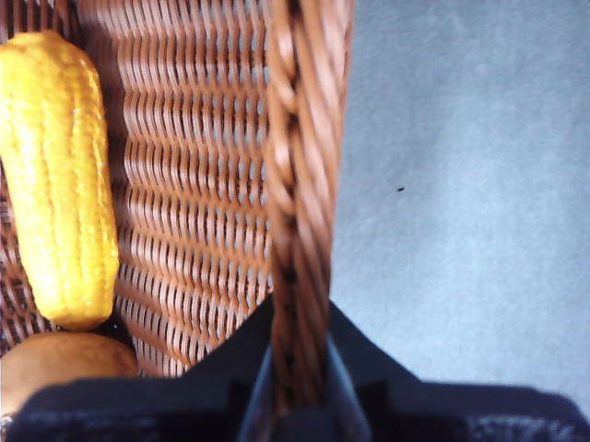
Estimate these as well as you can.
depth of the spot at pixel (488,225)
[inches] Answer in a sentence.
The distance between the lens and the spot at pixel (488,225) is 12.4 in.

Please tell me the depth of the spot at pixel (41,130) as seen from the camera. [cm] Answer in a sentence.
From the viewpoint of this photo, the spot at pixel (41,130) is 17.4 cm away.

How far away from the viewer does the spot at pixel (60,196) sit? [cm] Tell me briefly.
The spot at pixel (60,196) sits 18.4 cm from the camera.

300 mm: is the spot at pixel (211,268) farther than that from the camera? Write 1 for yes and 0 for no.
0

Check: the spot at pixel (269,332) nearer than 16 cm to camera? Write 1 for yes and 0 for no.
1

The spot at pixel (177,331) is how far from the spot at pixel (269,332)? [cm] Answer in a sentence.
The estimated distance from the spot at pixel (177,331) to the spot at pixel (269,332) is 11.0 cm.

